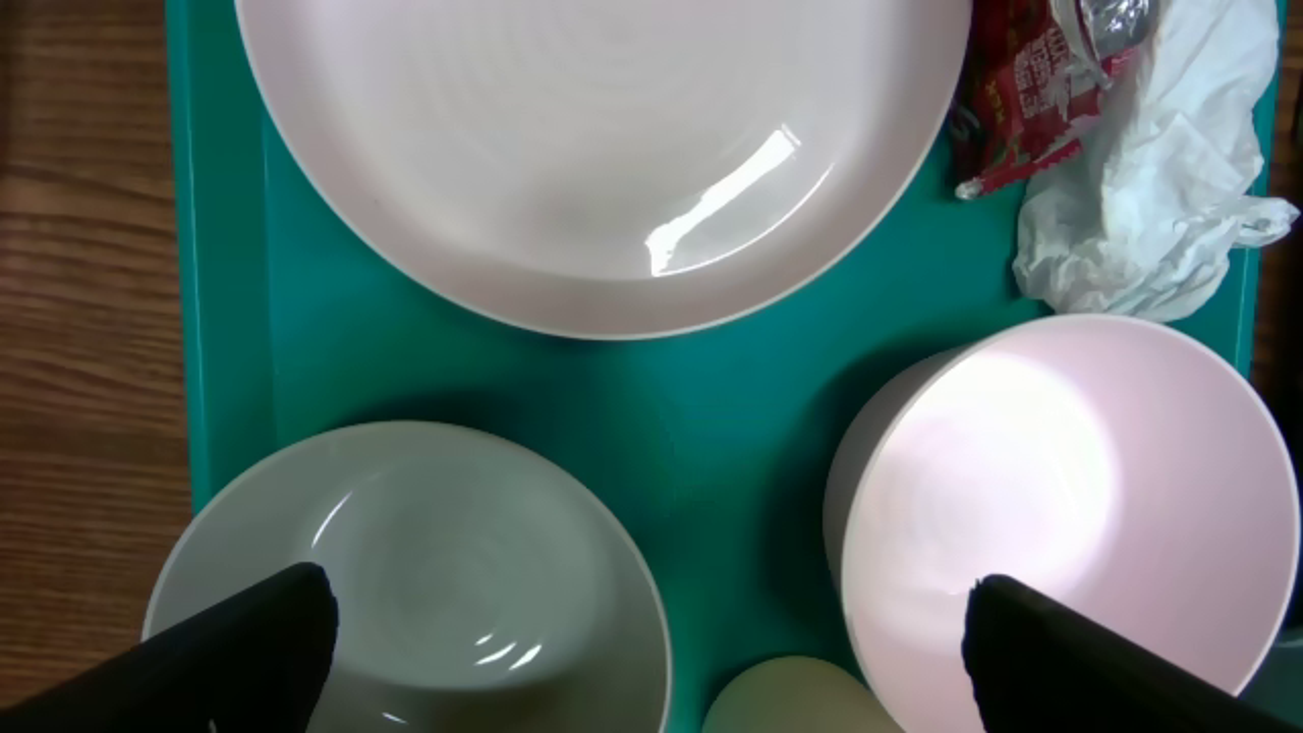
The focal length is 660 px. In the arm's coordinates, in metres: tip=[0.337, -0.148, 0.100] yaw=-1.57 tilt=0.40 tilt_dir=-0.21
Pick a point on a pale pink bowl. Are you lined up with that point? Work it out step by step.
Pale pink bowl: pixel (1065, 459)
Where the gripper would land: (619, 460)
Gap right in the picture ≈ 0.138 m
Gap up in the picture ≈ 0.000 m
Picture right, in the arm's axes = (cos(yaw), sin(yaw)) = (cos(-1.57), sin(-1.57)) = (0.001, -1.000)
Picture up, in the arm's axes = (-sin(yaw), cos(yaw)) = (1.000, 0.001)
Move = gap right · picture right + gap up · picture up = 0.138 · (0.001, -1.000) + 0.000 · (1.000, 0.001) = (0.000, -0.138) m
Goal = tip + move = (0.337, -0.148) + (0.000, -0.138) = (0.337, -0.286) m
Length of the move = √(0.000² + (-0.138)²) = 0.138 m
Lined up (within 0.02 m)? 0.138 ≥ 0.02, so no
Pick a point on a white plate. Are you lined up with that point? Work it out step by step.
White plate: pixel (613, 163)
Where the gripper would land: (619, 460)
Gap right in the picture ≈ -0.003 m
Gap up in the picture ≈ 0.086 m
Picture right, in the arm's axes = (cos(yaw), sin(yaw)) = (cos(-1.57), sin(-1.57)) = (0.001, -1.000)
Picture up, in the arm's axes = (-sin(yaw), cos(yaw)) = (1.000, 0.001)
Move = gap right · picture right + gap up · picture up = -0.003 · (0.001, -1.000) + 0.086 · (1.000, 0.001) = (0.086, 0.003) m
Goal = tip + move = (0.337, -0.148) + (0.086, 0.003) = (0.423, -0.145) m
Length of the move = √(0.086² + 0.003²) = 0.086 m
Lined up (within 0.02 m)? 0.086 ≥ 0.02, so no
